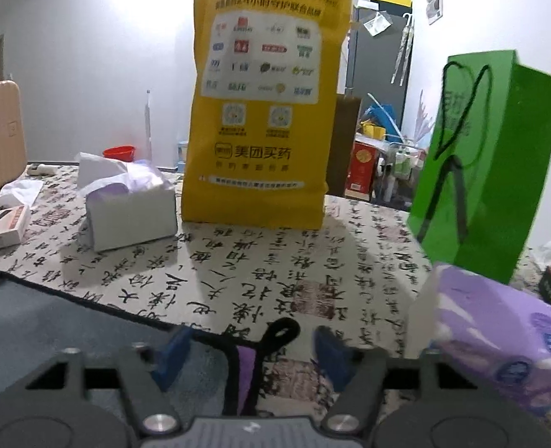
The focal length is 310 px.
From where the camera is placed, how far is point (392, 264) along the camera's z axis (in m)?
0.343

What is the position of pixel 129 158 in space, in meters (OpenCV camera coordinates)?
(-1.363, -0.653, 2.678)

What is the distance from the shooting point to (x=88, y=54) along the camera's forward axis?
2389mm

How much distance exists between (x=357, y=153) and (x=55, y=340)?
174.7 cm

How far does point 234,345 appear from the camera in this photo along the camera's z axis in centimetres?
20.3

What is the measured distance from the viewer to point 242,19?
25.3cm

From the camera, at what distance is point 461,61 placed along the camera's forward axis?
0.996 ft

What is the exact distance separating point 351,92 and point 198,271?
9.103ft

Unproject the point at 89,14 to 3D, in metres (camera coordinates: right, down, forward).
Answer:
(-1.804, -2.214, 2.200)

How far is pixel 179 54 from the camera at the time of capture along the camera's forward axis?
245.2 cm

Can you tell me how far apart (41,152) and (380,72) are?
3813mm

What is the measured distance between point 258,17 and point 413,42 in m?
2.775

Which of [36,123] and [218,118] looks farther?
[36,123]

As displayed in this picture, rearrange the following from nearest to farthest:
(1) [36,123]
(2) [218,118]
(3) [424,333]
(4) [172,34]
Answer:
(3) [424,333] < (2) [218,118] < (4) [172,34] < (1) [36,123]

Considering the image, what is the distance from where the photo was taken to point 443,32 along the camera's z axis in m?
1.437

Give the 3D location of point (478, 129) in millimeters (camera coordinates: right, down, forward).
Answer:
(223, -110, 277)

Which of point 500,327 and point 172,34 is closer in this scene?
point 500,327

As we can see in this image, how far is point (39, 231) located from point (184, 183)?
0.219m

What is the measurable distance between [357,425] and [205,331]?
0.593 feet

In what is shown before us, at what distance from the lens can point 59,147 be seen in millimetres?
2862

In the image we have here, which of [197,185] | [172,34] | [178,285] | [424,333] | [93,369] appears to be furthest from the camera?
[172,34]

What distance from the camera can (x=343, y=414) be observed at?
0.055 meters

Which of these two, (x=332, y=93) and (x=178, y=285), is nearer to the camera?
(x=178, y=285)
